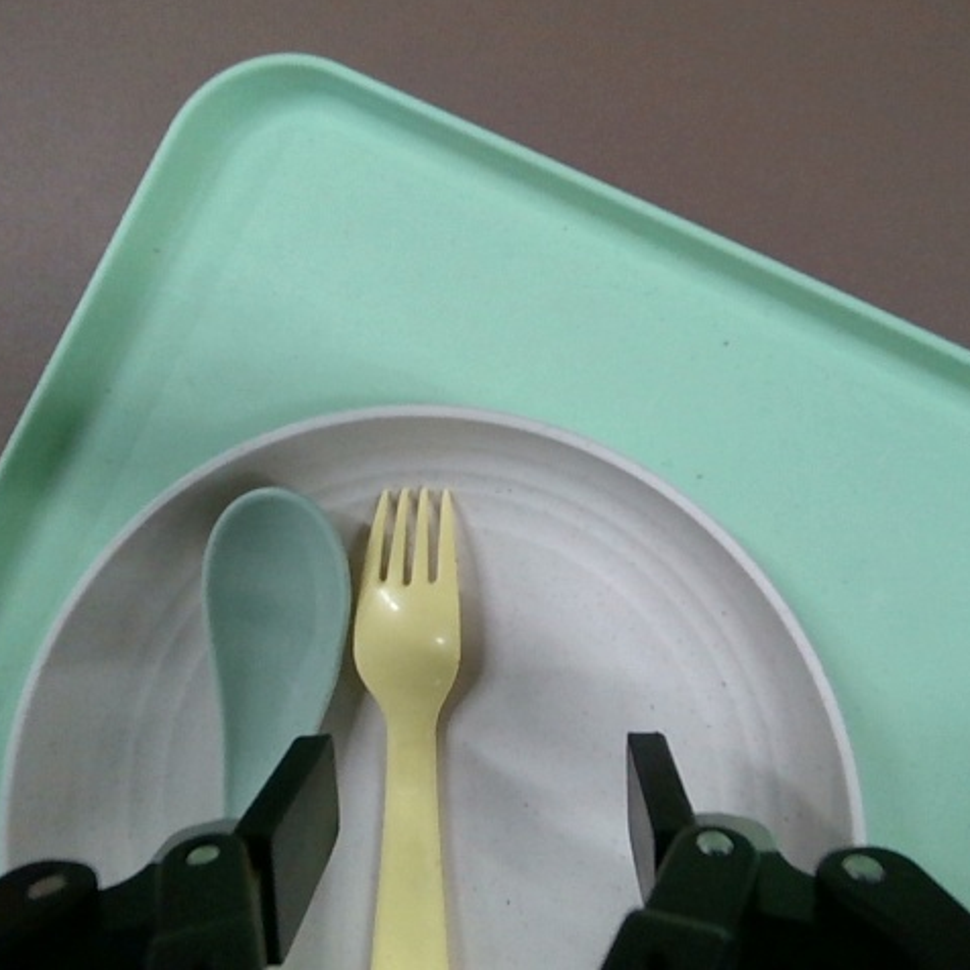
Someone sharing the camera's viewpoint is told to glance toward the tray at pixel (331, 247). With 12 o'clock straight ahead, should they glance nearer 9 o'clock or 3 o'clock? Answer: 9 o'clock.
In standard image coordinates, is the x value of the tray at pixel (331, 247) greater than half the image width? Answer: No.
